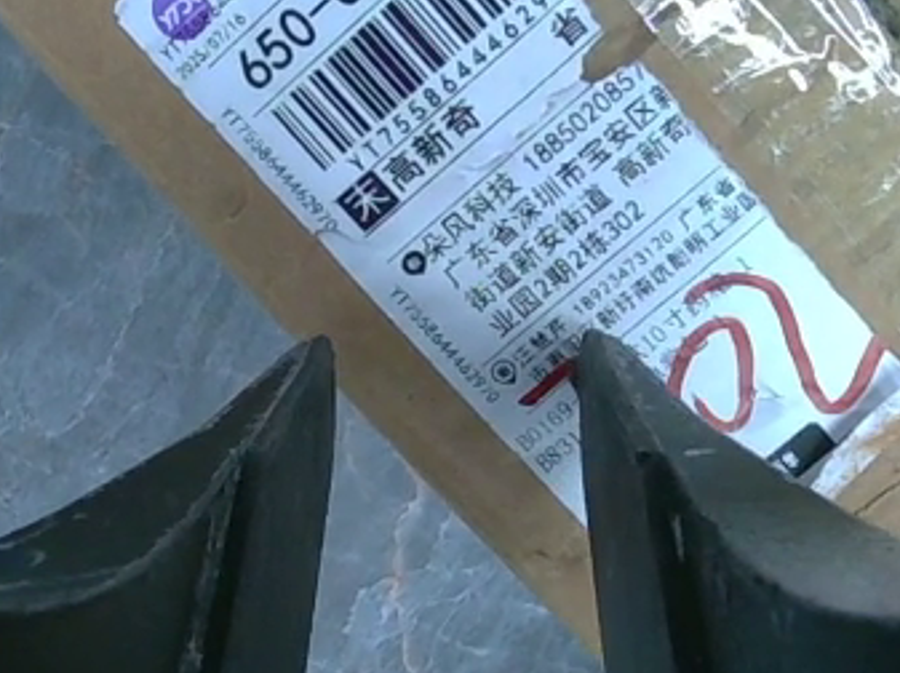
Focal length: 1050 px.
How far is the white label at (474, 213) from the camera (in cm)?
14.3
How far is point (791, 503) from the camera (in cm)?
8.8
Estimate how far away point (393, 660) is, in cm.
36.7
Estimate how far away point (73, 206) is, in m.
0.335
